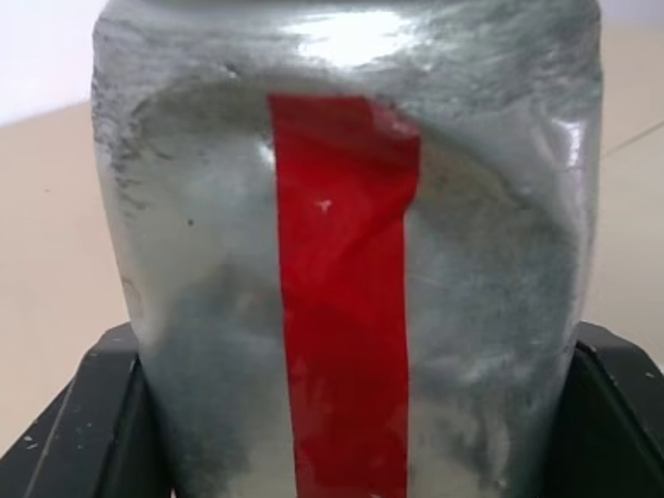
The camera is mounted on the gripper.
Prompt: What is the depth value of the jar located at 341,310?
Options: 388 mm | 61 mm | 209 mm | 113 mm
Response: 61 mm

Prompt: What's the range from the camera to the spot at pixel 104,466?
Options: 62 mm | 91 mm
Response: 62 mm

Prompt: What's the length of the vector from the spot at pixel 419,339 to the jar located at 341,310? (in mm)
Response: 8 mm

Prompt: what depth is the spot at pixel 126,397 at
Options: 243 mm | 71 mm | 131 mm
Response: 71 mm

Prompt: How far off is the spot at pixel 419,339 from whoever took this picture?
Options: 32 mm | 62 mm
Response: 62 mm

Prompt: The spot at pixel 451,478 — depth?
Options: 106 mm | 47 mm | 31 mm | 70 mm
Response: 70 mm

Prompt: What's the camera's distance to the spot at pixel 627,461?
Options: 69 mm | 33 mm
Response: 69 mm

